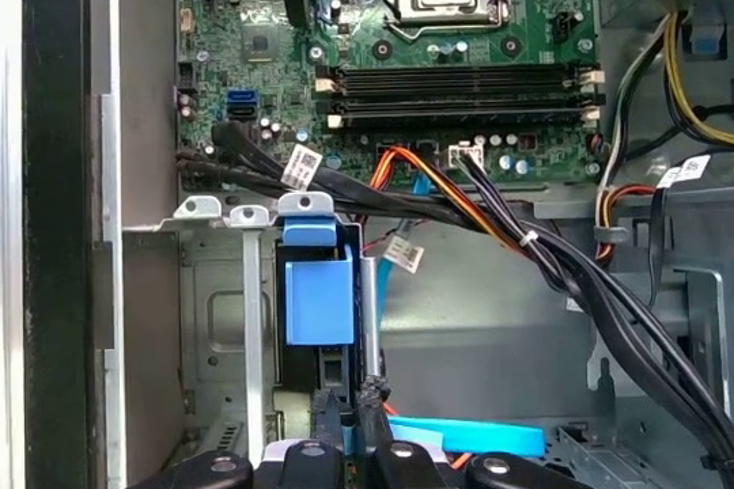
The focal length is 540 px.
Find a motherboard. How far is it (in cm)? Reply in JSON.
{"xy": [366, 12], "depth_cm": 31.4}
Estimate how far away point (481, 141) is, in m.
0.300
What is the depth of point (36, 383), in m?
0.151
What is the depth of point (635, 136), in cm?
31.6
